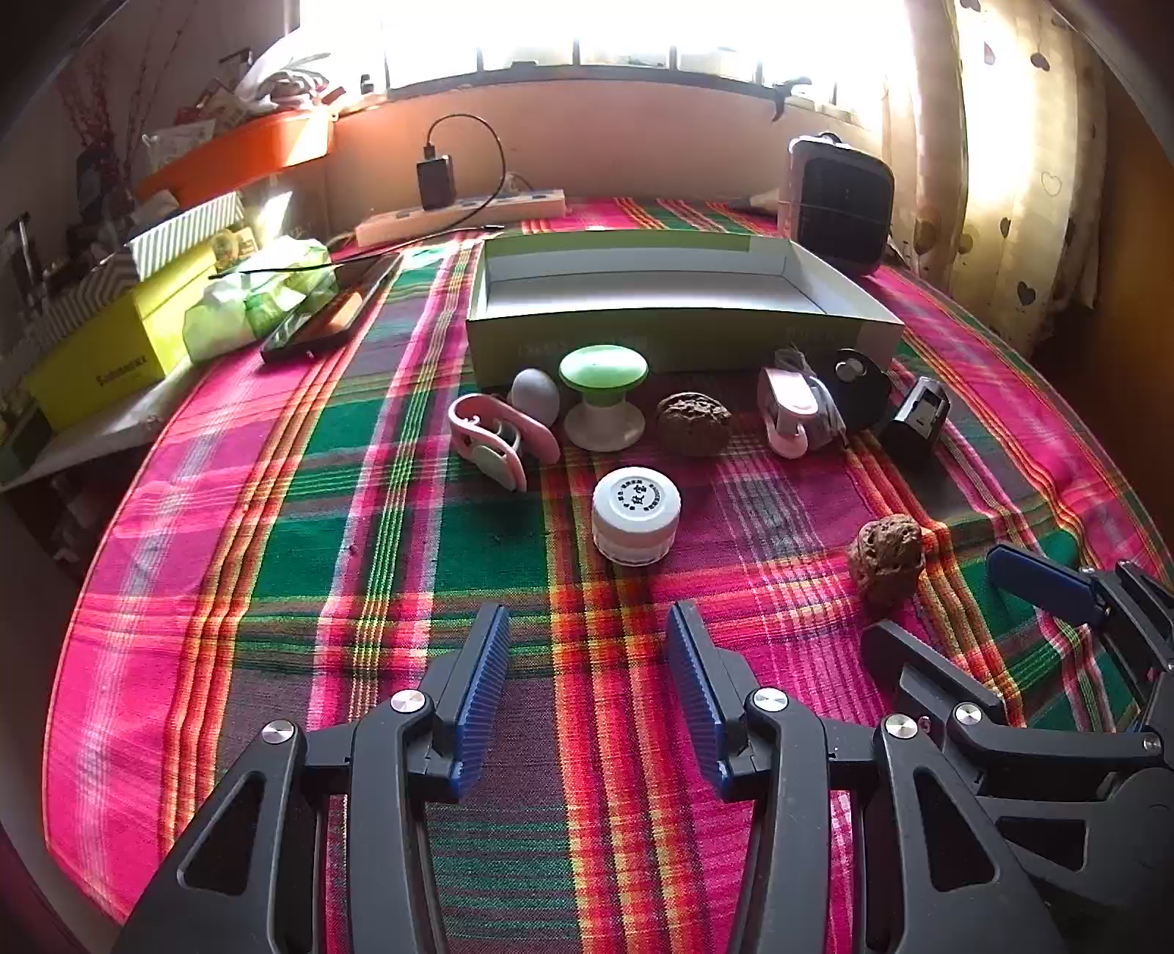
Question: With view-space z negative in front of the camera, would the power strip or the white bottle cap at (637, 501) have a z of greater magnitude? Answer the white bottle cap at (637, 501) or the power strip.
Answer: The power strip.

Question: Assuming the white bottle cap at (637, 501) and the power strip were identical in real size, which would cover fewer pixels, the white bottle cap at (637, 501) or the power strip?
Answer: The power strip.

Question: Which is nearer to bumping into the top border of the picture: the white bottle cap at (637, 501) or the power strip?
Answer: The power strip.

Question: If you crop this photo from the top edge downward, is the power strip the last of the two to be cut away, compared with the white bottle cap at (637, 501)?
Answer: No.

